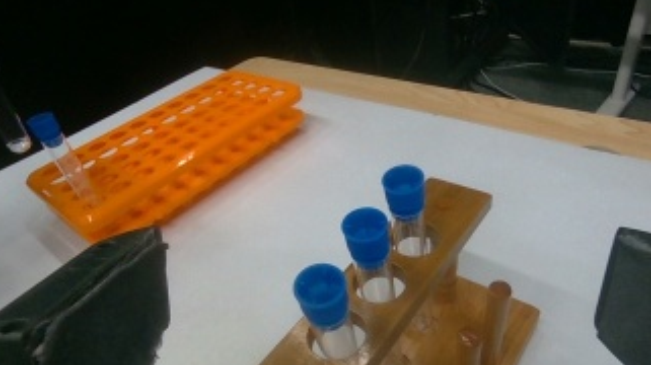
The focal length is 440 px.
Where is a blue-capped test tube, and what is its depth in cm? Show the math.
Position in the image: (319, 282)
Opposite edges: (305, 315), (347, 307)
Span in the image = √((347 − 305)² + (315 − 307)²) = 43 px
Actual span ≈ 1.3 cm
Depth = focal length × actual span ÷ span in the image = 440 × 1.3 ÷ 43 = 13.3 cm
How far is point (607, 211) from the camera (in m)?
0.312
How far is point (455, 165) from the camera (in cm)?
38.3
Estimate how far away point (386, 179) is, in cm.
17.3
